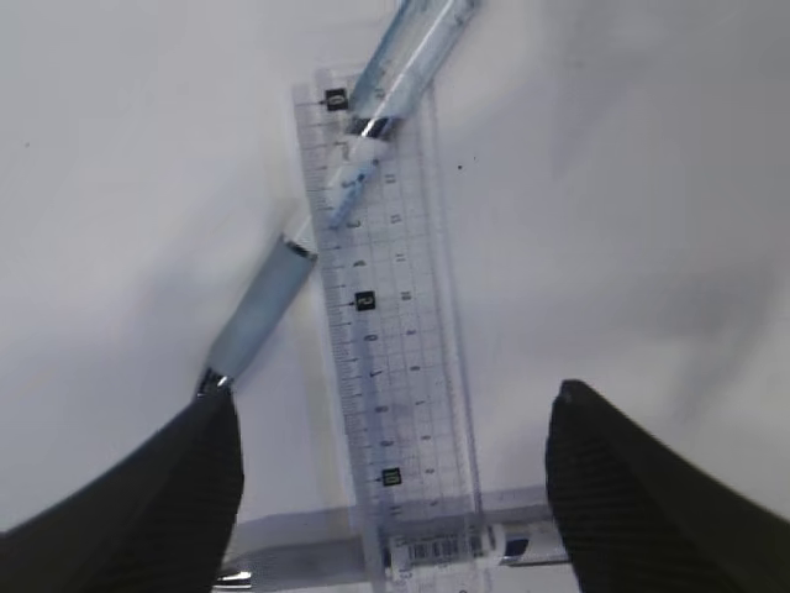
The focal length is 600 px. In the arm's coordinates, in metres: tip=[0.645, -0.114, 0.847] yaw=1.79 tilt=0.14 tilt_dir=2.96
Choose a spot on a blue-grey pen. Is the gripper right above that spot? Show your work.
Blue-grey pen: pixel (426, 27)
Where the gripper would land: (380, 323)
Error right in the picture ≈ 0.011 m
Error up in the picture ≈ 0.073 m
Picture right, in the arm's axes = (cos(yaw), sin(yaw)) = (cos(1.79), sin(1.79)) = (-0.217, 0.976)
Picture up, in the arm's axes = (-sin(yaw), cos(yaw)) = (-0.976, -0.217)
Move = error right · picture right + error up · picture up = 0.011 · (-0.217, 0.976) + 0.073 · (-0.976, -0.217) = (-0.074, -0.005) m
New position = tip + move = (0.645, -0.114) + (-0.074, -0.005) = (0.571, -0.119) m
Length of the move = √((-0.074)² + (-0.005)²) = 0.074 m
Lined up (within 0.02 m)? 0.074 ≥ 0.02, so no
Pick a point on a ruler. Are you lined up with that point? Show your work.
Ruler: pixel (385, 262)
Where the gripper would land: (380, 323)
Error right in the picture ≈ 0.002 m
Error up in the picture ≈ 0.016 m
Picture right, in the arm's axes = (cos(yaw), sin(yaw)) = (cos(1.79), sin(1.79)) = (-0.217, 0.976)
Picture up, in the arm's axes = (-sin(yaw), cos(yaw)) = (-0.976, -0.217)
Move = error right · picture right + error up · picture up = 0.002 · (-0.217, 0.976) + 0.016 · (-0.976, -0.217) = (-0.016, -0.002) m
New position = tip + move = (0.645, -0.114) + (-0.016, -0.002) = (0.629, -0.116) m
Length of the move = √((-0.016)² + (-0.002)²) = 0.016 m
Lined up (within 0.02 m)? 0.016 < 0.02, so yes
